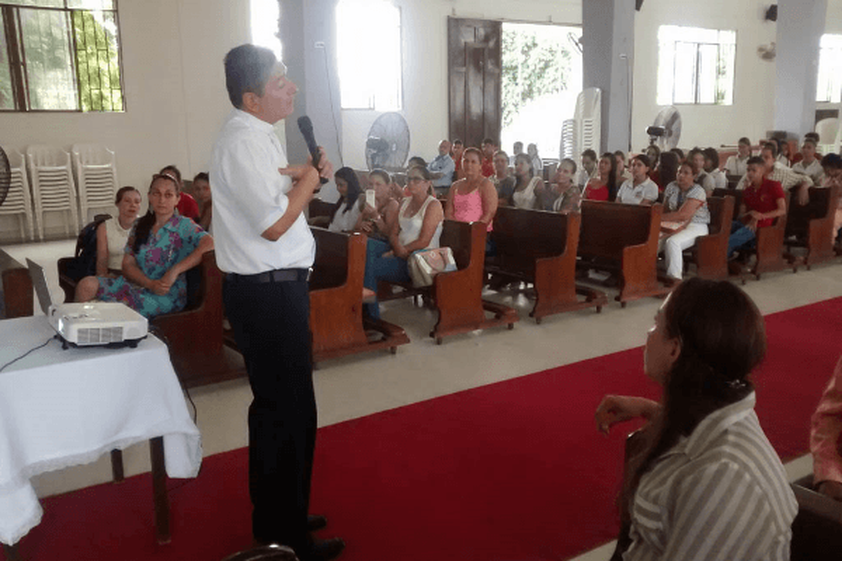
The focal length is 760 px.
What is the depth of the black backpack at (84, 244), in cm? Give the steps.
Edge pixels: (100, 214), (77, 281)
Physical size ≈ 41.8 cm
Apparent size = sqrt((100 - 77)^2 + (281 - 214)^2) = 71 px
Distance = focal length * physical size / apparent size = 760 * 41.8 / 71 = 447.4 cm
